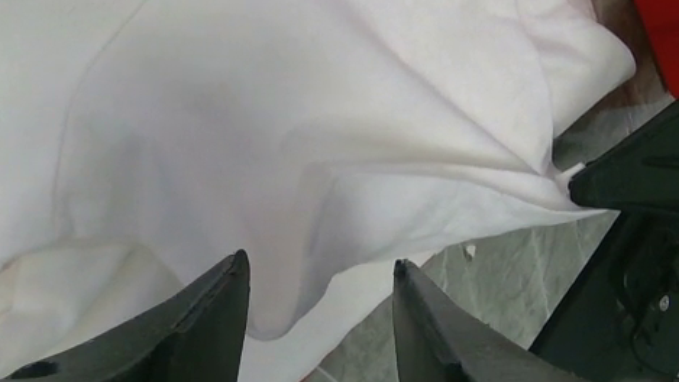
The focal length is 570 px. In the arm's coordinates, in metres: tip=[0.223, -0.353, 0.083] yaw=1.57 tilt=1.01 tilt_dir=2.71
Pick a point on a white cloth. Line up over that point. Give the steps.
White cloth: at (162, 61)
Going straight down, the gripper lands at: (232, 252)
Offset right in the image ≈ -0.024 m
Offset up in the image ≈ 0.065 m
Image right, in the arm's axes = (cos(yaw), sin(yaw)) = (cos(1.57), sin(1.57)) = (0.001, 1.000)
Image up, in the arm's axes = (-sin(yaw), cos(yaw)) = (-1.000, 0.001)
Move = offset right × image right + offset up × image up = -0.024 × (0.001, 1.000) + 0.065 × (-1.000, 0.001) = (-0.065, -0.024) m
Goal = tip + move = (0.223, -0.353) + (-0.065, -0.024) = (0.158, -0.377) m
Length of the move = √((-0.065)² + (-0.024)²) = 0.069 m
Lined up before the move (within 0.02 m)? 0.069 ≥ 0.02, so no
